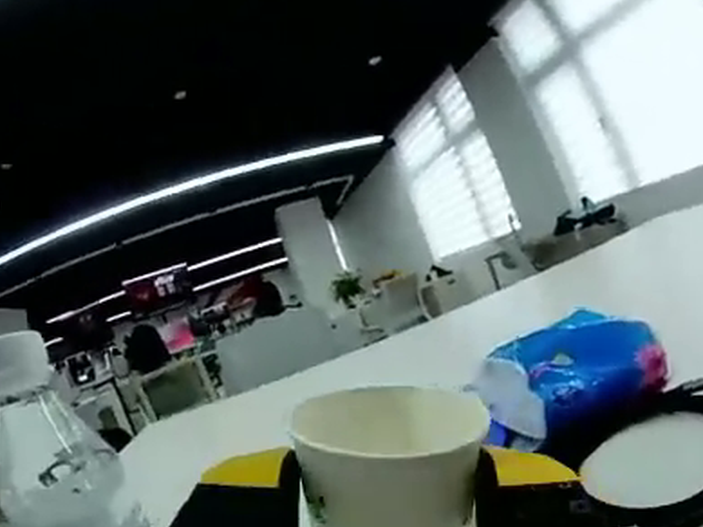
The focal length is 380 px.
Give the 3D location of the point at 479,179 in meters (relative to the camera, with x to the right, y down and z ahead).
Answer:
(1.241, -0.834, 3.542)

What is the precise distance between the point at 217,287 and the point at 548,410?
566.4cm

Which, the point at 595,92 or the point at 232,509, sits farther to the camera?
the point at 595,92

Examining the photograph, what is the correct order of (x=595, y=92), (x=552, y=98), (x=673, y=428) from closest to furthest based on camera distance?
(x=673, y=428), (x=595, y=92), (x=552, y=98)

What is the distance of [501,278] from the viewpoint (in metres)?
3.18

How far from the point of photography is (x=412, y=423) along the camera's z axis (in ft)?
0.40

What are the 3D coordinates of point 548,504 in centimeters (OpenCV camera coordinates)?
(4.2, 5.4, 6.4)

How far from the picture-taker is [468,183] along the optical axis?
3.71 metres

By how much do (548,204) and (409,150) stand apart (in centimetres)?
227.5

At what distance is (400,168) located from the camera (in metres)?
4.97

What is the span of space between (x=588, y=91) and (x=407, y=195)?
121.38 inches

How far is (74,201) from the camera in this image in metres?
3.18

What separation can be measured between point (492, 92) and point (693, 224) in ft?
8.77

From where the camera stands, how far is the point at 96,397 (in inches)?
115.54

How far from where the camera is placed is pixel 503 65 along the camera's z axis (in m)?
2.68

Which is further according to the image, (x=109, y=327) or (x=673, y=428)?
(x=109, y=327)

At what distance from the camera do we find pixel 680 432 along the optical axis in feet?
0.48

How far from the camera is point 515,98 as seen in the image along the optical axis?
8.853 feet

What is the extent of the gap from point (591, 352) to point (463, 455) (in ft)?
0.69

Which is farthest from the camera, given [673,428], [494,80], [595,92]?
[494,80]

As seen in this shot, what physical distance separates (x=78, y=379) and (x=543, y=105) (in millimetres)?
4877

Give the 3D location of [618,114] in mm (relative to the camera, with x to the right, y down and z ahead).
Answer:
(1665, -982, 1860)
